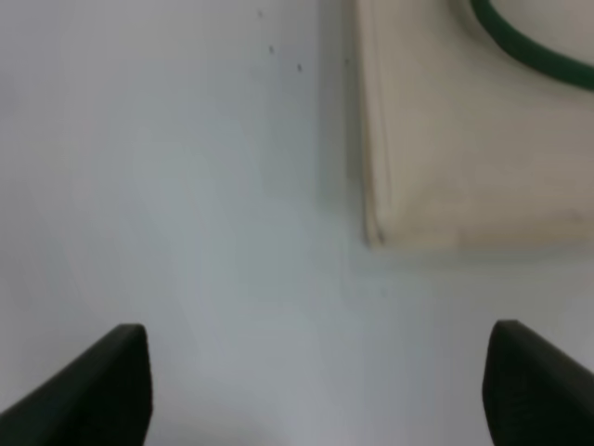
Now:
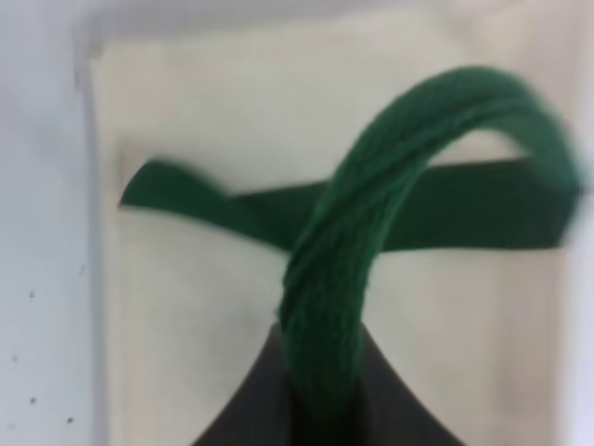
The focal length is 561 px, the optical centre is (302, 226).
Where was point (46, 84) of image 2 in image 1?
out of view
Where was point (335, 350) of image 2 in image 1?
on the gripper
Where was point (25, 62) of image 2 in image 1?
out of view
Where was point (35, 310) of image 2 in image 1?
out of view
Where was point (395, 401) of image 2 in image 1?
on the gripper
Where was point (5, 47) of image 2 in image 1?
out of view
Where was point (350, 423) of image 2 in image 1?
on the gripper
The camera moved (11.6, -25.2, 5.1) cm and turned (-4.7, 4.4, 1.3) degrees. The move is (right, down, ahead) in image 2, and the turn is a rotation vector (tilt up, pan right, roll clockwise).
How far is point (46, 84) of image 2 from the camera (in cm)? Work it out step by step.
Same point in image 1: out of view, so can't triangulate
Estimated depth ≈ 31.0 cm
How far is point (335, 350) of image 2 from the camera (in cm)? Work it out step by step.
Same point in image 1: it moves with the camera, so can't triangulate
Estimated depth ≈ 9.6 cm
